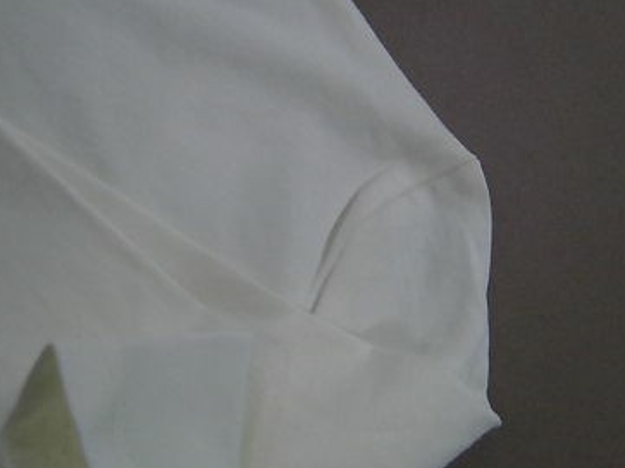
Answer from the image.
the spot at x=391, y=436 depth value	25 cm
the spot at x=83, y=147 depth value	24 cm
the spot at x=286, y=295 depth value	26 cm
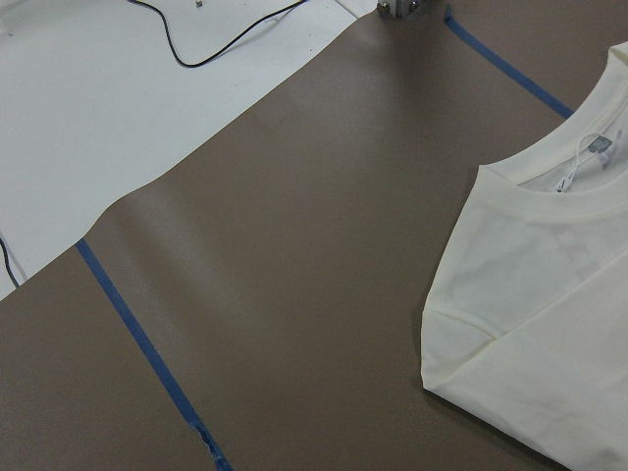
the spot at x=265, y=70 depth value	59 cm
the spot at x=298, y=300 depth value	37 cm
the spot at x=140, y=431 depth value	35 cm
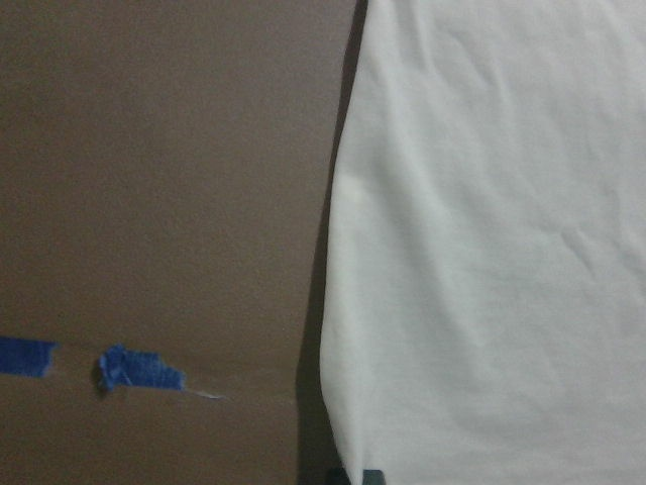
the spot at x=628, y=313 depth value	19 cm
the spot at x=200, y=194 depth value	15 cm
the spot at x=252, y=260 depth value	15 cm
